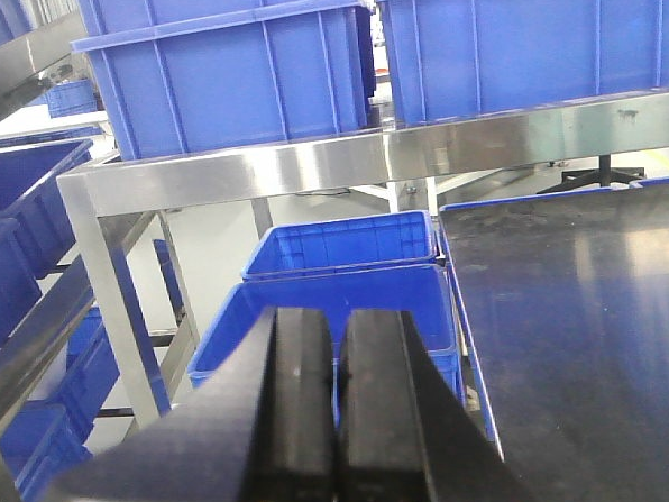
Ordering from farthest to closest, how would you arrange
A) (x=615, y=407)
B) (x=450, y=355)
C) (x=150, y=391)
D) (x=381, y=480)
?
(x=450, y=355), (x=150, y=391), (x=615, y=407), (x=381, y=480)

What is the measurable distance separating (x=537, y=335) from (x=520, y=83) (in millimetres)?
359

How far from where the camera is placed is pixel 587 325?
1.358ft

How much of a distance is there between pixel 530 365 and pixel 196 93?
1.630ft

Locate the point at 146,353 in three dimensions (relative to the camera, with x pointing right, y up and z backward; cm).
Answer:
(-25.8, -14.0, -76.5)

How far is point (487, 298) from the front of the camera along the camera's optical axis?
46.5cm

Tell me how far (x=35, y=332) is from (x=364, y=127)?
2.239ft

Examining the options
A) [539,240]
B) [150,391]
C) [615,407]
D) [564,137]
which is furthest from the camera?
[150,391]

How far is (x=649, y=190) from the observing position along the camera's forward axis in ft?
2.085

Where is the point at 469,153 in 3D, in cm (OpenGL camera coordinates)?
(15.1, 10.9, -61.9)

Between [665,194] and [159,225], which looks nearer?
[665,194]

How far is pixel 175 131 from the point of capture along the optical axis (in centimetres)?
68.7

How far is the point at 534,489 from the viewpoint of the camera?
1.048 ft

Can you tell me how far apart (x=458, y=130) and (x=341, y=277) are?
592mm

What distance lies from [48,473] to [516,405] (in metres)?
0.999

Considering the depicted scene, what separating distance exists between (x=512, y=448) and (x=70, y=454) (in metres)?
1.084

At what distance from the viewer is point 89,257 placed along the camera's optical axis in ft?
2.319

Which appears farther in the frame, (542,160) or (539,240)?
(542,160)

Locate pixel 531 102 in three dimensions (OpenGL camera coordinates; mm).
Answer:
(233, 176, -659)

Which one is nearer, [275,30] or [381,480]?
[381,480]

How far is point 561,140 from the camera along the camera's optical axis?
0.606 m

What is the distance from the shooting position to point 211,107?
26.60 inches

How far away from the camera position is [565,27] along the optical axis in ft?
2.044
